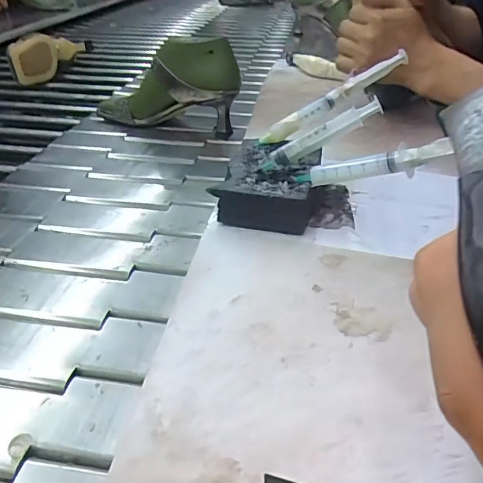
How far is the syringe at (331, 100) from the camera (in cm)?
47.5
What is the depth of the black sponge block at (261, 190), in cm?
43.9
